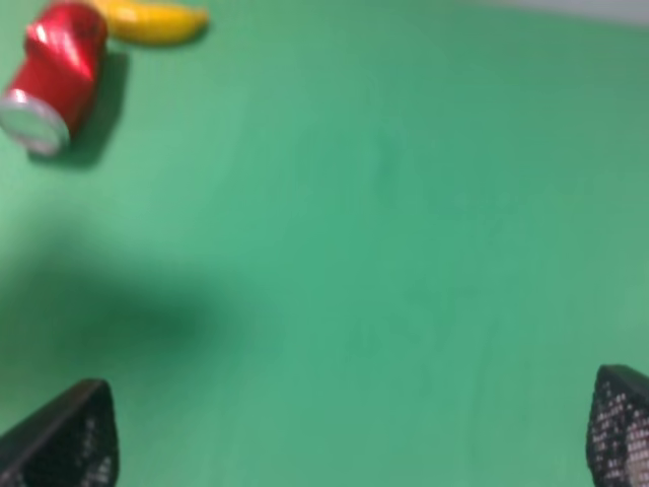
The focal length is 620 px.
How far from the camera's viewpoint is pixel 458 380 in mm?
384

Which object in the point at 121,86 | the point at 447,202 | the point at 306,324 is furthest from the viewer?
the point at 121,86

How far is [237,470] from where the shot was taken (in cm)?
35.0

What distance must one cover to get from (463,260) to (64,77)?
13.10 inches

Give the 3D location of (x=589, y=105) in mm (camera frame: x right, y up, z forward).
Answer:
(226, 120, 536)

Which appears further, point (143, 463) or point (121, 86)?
point (121, 86)

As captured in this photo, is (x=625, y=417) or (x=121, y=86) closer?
(x=625, y=417)

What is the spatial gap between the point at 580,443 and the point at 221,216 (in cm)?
28.1

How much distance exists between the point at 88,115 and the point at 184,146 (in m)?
0.087

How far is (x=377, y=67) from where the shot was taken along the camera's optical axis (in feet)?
1.852

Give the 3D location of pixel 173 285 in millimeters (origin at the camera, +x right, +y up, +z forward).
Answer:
(-104, -28, 422)

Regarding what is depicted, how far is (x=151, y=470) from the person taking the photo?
34.9 centimetres

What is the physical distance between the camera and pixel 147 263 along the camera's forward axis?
0.433 metres

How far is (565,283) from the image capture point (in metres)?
0.427

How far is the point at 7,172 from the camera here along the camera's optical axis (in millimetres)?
480

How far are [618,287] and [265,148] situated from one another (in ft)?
0.924

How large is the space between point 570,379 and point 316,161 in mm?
244

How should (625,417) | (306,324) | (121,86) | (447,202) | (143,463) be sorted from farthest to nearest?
(121,86)
(447,202)
(306,324)
(143,463)
(625,417)

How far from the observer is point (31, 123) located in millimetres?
466

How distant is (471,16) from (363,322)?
362 mm

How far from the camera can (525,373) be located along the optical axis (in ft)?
1.270

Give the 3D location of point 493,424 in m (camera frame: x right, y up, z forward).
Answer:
(0.098, -0.106, 0.367)
